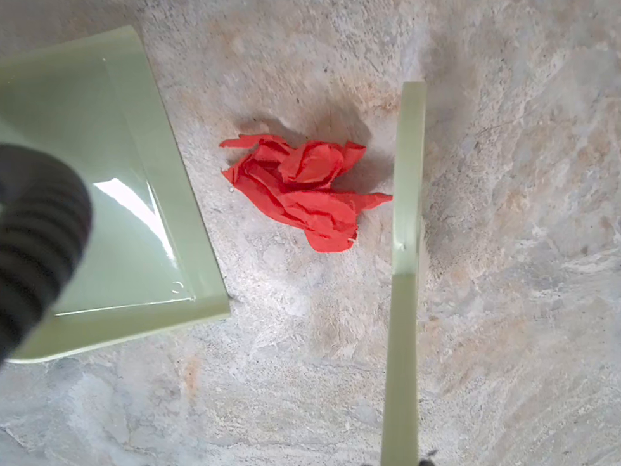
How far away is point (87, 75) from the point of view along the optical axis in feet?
0.674

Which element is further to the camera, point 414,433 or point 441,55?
point 441,55

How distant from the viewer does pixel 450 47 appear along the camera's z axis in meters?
0.188

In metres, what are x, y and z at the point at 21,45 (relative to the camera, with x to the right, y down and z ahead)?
(-0.116, -0.072, 0.203)

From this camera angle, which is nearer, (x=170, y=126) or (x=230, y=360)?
(x=170, y=126)

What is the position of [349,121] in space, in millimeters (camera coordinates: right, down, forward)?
(20, -49, 204)

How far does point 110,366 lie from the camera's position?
0.873ft

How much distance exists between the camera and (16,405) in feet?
0.919

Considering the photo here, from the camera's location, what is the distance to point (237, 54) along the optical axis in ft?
0.647

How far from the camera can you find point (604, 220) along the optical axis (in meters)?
0.212

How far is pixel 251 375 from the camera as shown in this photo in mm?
265

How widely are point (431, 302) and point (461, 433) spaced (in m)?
0.104

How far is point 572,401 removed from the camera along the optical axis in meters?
0.262

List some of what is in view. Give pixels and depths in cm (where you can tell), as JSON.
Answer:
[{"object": "red scrap", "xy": [305, 186], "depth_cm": 19.7}, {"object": "scraper", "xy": [407, 232]}, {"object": "dustpan", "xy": [107, 167], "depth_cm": 22.1}]

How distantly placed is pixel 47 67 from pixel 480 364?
0.866 feet

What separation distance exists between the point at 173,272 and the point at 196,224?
2.9 cm

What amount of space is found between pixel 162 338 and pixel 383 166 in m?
0.152

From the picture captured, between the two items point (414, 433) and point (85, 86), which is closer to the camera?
point (414, 433)
